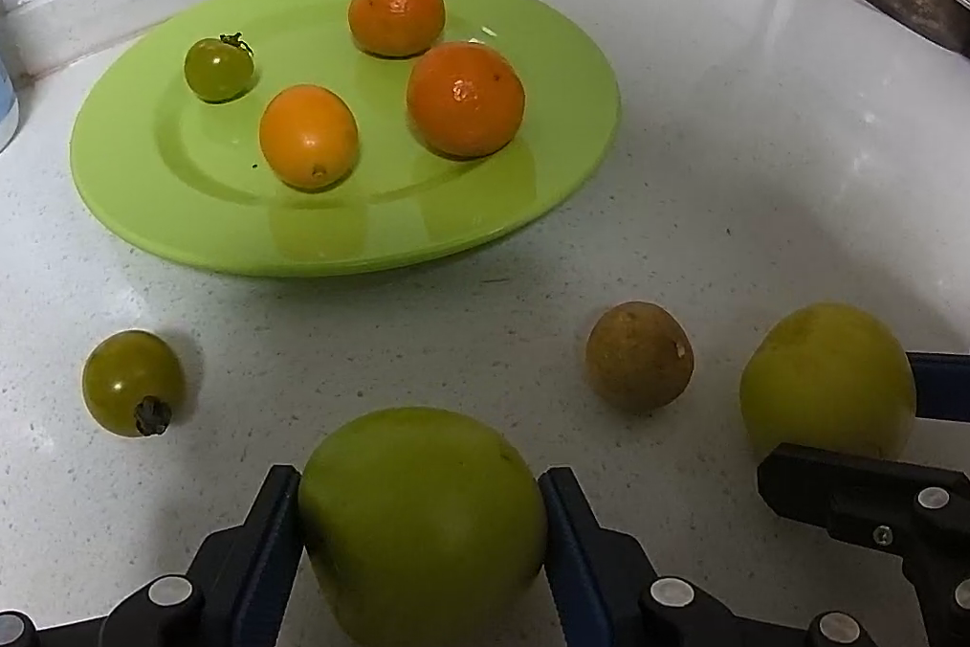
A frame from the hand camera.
Cropping steadily from the left border, which object starts losing pixels first: the green apple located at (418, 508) or the brown fruit located at (636, 348)?
[A] the brown fruit
[B] the green apple
B

Viewed from the camera, which direction does the brown fruit located at (636, 348) move if it trades places with the green apple: left or right?
[A] right
[B] left
B

Is the lime green plate located at (168, 171) most distant from the left or right edge of the photo?
[A] right
[B] left
A

Suppose a half-photo thumbnail must include the part of the lime green plate located at (168, 171). Which half, left or right, should it show?
[A] right
[B] left
B

